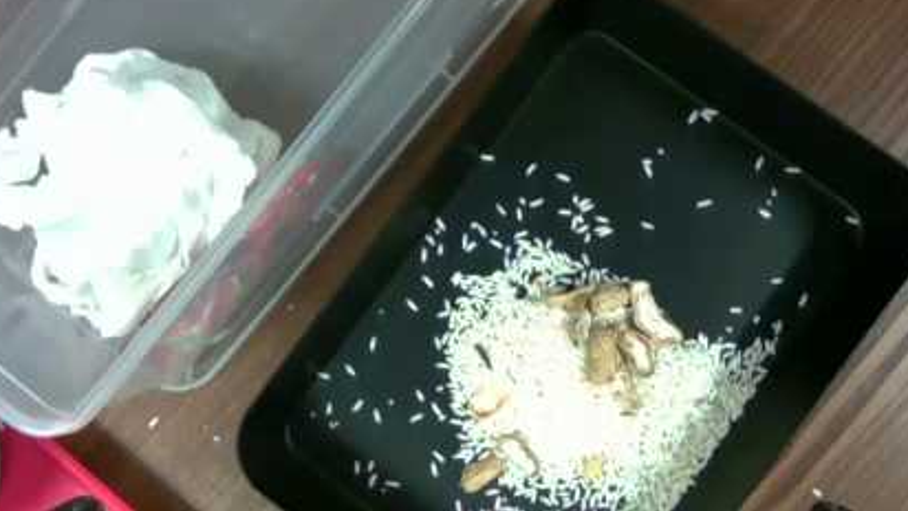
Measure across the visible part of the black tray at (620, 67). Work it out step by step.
Actual size ≈ 19.6 cm
Edge pixels: (408, 201), (766, 469)
Apparent size = √((766 − 408)² + (469 − 201)²) = 447 px
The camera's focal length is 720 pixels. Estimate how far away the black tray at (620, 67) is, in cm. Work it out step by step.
Depth = focal length × actual size ÷ apparent size = 720 × 19.6 ÷ 447 = 31.6 cm
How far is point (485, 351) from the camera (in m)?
0.332
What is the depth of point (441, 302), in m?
0.336
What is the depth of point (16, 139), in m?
0.333
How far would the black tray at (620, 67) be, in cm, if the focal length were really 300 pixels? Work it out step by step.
Depth = focal length × actual size ÷ apparent size = 300 × 19.6 ÷ 447 = 13.2 cm
